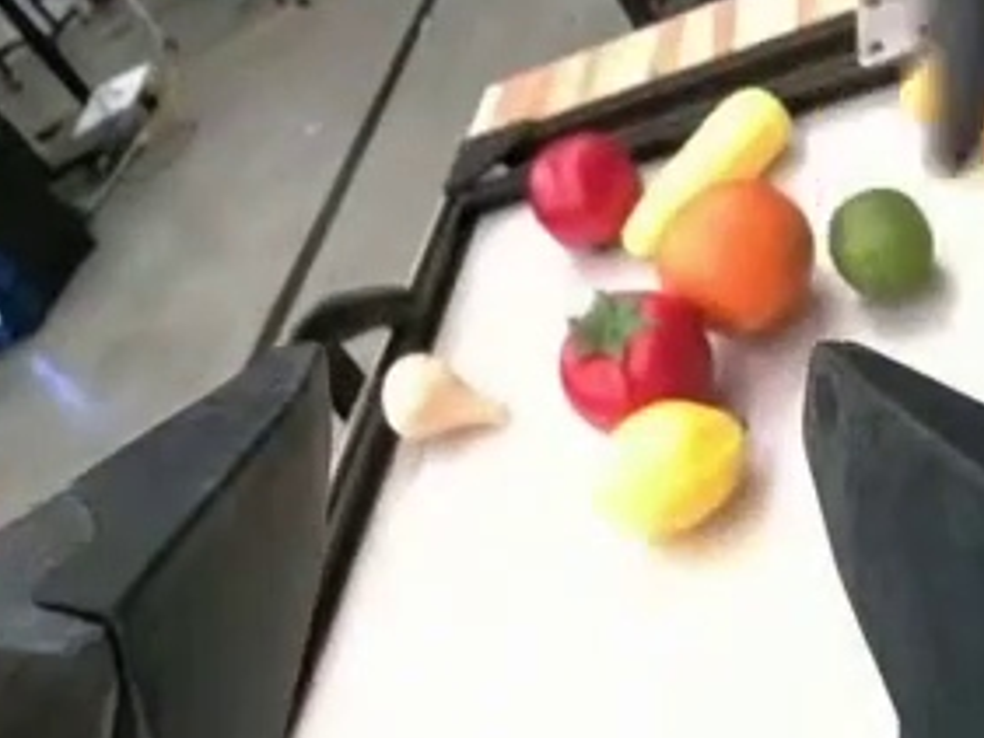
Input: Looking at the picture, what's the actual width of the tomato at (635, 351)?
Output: 0.068 m
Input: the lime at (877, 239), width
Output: 0.045 m
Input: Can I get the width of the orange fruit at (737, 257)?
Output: 0.071 m
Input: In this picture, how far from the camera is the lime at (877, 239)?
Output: 0.516 m
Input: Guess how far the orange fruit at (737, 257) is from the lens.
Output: 0.531 m
